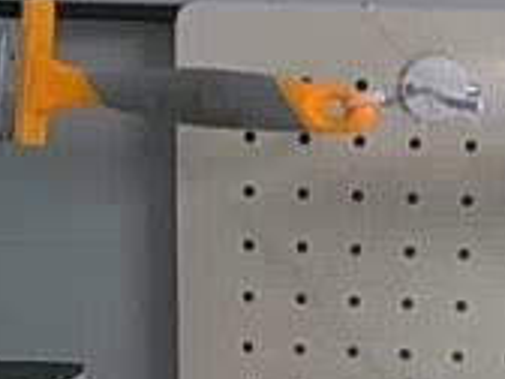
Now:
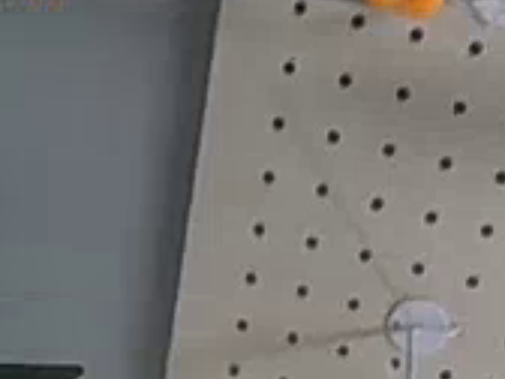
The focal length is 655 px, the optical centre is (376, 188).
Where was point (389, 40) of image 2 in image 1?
[336, 149]
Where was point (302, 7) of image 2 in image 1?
[251, 136]
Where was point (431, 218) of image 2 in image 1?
[407, 304]
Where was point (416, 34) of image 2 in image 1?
[359, 141]
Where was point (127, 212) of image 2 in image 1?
[118, 354]
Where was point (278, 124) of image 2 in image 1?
[248, 246]
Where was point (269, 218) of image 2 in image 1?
[255, 334]
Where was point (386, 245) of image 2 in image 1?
[370, 338]
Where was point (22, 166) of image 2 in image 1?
[9, 330]
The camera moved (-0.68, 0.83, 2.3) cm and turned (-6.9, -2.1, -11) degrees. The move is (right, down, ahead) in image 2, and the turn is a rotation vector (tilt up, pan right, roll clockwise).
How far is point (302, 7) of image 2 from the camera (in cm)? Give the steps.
In image 1: (251, 136)
Lens distortion: small
With the camera's turn undone = (251, 136) rotated by (6.9, 2.1, 11) degrees = (293, 35)
Disparity in y = 35 - 7 = 28 px
Pixels from centre = 35 - 188 = -153 px
Depth = (focal length * move down - pixels from centre * move ahead) / disparity = (655 * 0.83 - (-153) * 2.3) / 28 = (543.65 - (-351.9)) / 28 = 895.55 / 28 = 32.0 cm
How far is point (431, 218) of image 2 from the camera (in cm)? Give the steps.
In image 1: (407, 304)
Lens distortion: small
With the camera's turn undone = (407, 304) rotated by (6.9, 2.1, 11) degrees = (415, 231)
Disparity in x = 415 - 431 = -16 px
Pixels from centre = 415 - 376 = 39 px
Depth = (focal length * move right - pixels from centre * move ahead) / disparity = (655 * (-0.68) - 39 * 2.3) / (-16) = (-445.4 - 89.7) / (-16) = -535.1 / (-16) = 33.4 cm
